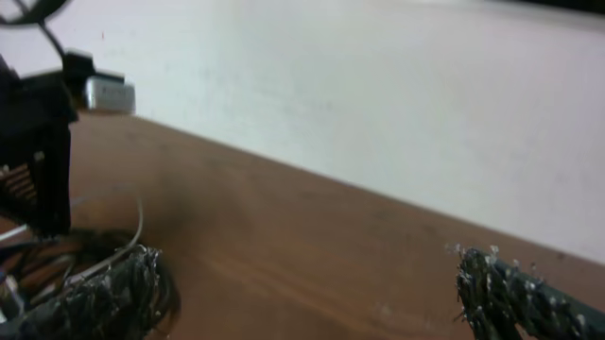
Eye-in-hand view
**Give the depth of the pale blurred wall @ 378,94 relative to the camera. In inches, please.**
21.3 in

**How far does the brown wooden table @ 312,237 lie from the point of view of this shot? In inches, please.**
17.6 in

**Relative to the camera, is the surface at 392,94 nearer than the surface at 196,304?**
No

**Looking at this photo, what's the depth of the surface at 272,198? In inches, please.**
20.5 in

**What is the distance between the camera and the surface at 401,95? In inches, please.**
21.0 in

**What's the depth of the surface at 99,148 in this frame? In inches, please.**
21.9 in

**Camera distance of the surface at 301,115? In inches, please.**
23.4 in

